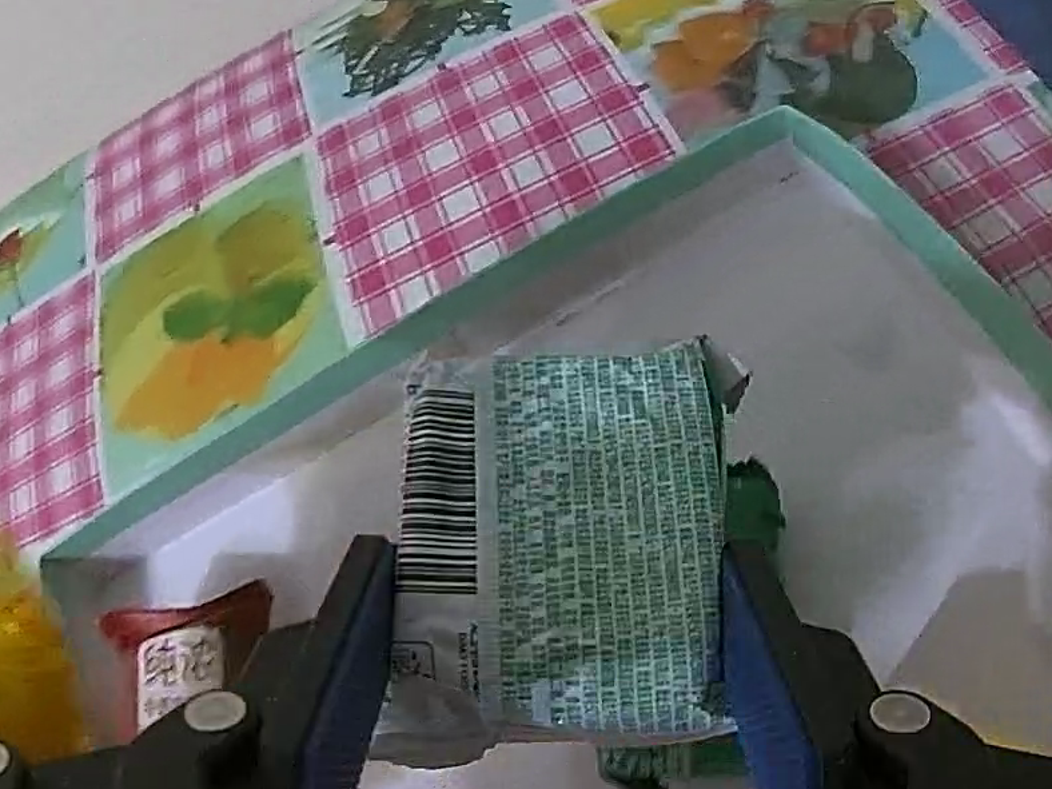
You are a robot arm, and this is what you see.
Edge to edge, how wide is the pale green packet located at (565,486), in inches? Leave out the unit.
1.8

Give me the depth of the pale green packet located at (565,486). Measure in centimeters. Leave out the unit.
11.8

